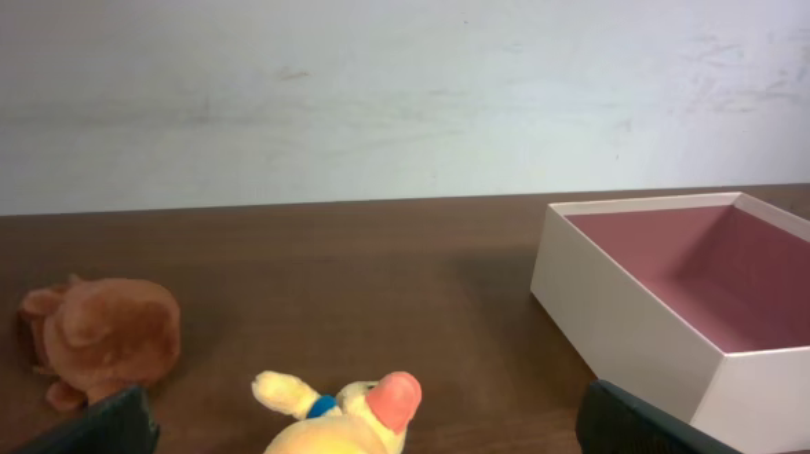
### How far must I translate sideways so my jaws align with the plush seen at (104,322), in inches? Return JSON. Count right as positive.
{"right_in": -6.8}

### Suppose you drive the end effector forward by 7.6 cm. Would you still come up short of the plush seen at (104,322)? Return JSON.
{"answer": true}

